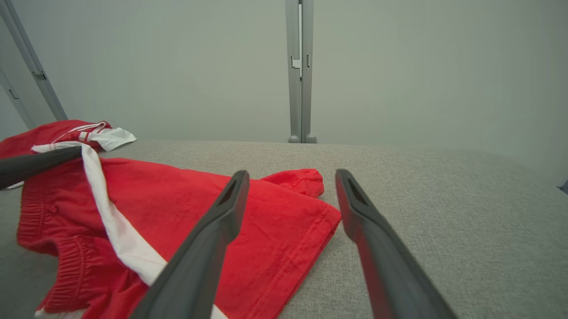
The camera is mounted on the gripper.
Depth of pixel column 89, row 75 from the viewer, in inches? 27.6 in.
Guess how far pixel column 376, row 14 is from the lens. In inches, please. 21.7 in.
Looking at this photo, is pixel column 516, row 224 farther from the camera than pixel column 430, row 72? Write 1 for yes and 0 for no. 0
